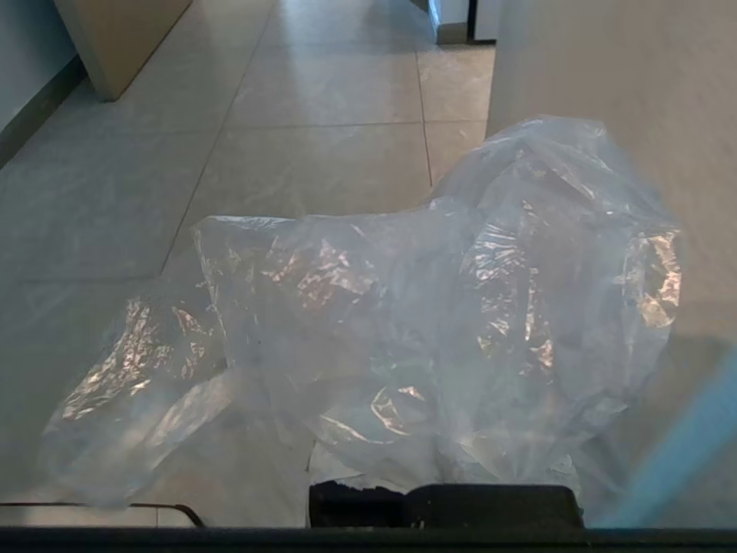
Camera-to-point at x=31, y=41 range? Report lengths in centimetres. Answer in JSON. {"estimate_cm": 156}
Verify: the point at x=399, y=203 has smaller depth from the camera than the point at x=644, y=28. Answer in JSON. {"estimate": false}
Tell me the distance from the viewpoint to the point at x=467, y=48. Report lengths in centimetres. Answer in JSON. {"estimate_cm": 182}
